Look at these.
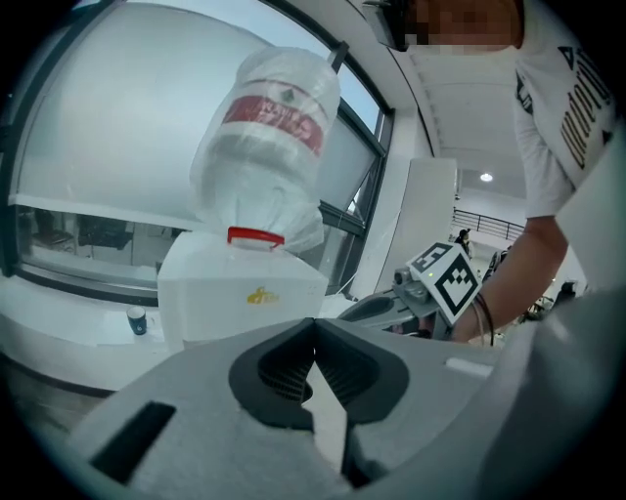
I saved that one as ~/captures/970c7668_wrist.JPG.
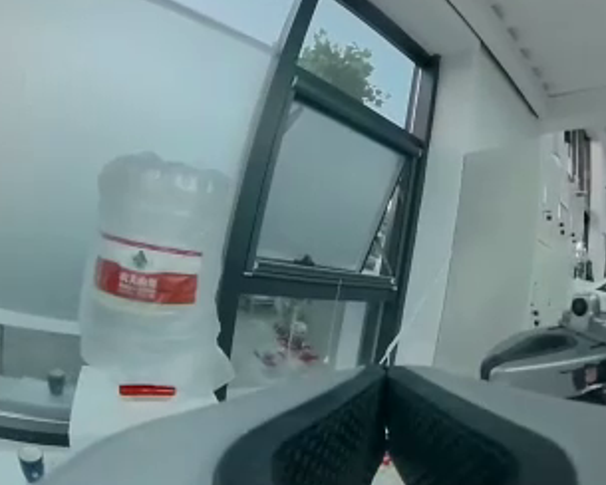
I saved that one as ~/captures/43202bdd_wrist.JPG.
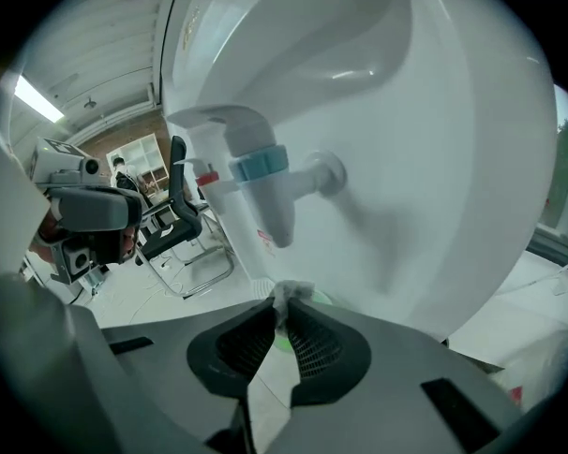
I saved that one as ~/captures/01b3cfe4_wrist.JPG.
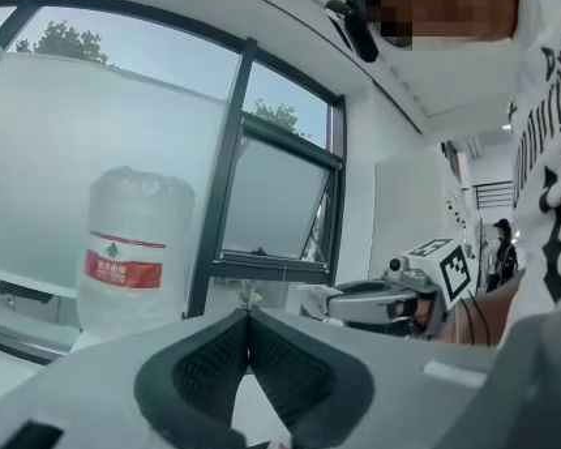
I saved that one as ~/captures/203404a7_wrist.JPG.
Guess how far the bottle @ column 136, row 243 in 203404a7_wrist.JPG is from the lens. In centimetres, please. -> About 33.5 centimetres.
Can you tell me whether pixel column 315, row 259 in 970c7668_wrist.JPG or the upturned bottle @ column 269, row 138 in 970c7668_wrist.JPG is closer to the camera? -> The upturned bottle @ column 269, row 138 in 970c7668_wrist.JPG.
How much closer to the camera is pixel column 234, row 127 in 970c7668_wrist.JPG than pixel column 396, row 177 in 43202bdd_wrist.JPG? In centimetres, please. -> 145.7 centimetres.
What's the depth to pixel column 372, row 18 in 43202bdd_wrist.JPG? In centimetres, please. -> About 140.3 centimetres.
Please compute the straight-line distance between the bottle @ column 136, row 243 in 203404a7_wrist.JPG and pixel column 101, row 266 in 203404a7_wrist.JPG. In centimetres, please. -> About 9.4 centimetres.
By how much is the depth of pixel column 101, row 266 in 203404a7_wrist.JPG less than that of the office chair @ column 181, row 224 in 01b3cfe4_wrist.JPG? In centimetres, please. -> 54.6 centimetres.
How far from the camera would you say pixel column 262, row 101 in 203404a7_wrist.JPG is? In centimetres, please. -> About 123.9 centimetres.
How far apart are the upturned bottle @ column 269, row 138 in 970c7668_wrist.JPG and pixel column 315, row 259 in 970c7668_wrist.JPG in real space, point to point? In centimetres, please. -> About 124.3 centimetres.
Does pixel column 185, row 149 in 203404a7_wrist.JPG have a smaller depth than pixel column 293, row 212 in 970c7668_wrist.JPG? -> Nope.
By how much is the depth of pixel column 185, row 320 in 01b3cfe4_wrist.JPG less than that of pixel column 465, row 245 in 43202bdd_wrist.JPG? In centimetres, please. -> 122.5 centimetres.
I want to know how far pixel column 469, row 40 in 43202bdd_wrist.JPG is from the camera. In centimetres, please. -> About 141.6 centimetres.
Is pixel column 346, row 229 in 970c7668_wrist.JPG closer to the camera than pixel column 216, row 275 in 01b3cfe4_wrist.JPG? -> Nope.
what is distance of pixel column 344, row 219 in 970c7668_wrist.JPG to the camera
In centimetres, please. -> About 117.1 centimetres.
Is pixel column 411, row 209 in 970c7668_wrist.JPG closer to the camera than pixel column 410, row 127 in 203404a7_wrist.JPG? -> Yep.
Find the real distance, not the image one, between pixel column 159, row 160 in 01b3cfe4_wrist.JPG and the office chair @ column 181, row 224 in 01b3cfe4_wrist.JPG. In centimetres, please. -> About 247.8 centimetres.
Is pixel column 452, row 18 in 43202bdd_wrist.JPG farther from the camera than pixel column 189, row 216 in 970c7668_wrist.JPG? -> Yep.
